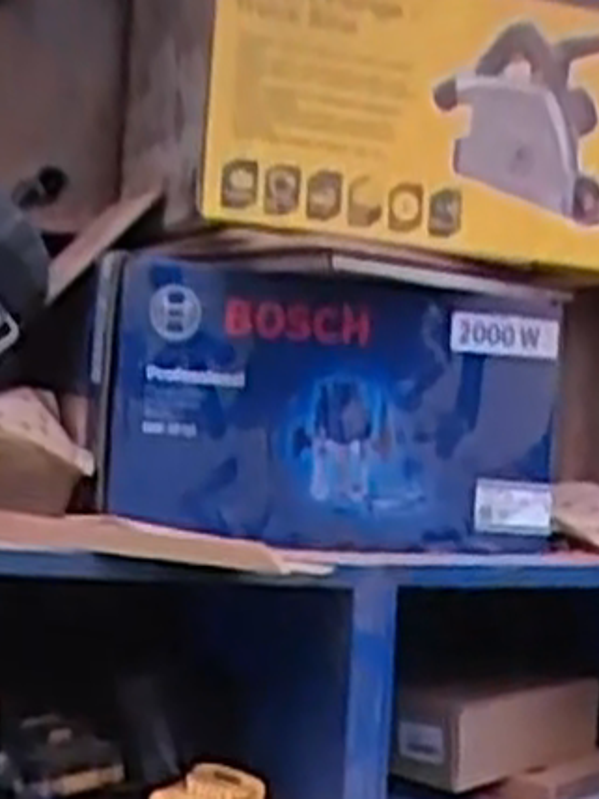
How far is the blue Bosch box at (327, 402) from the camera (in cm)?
125.2
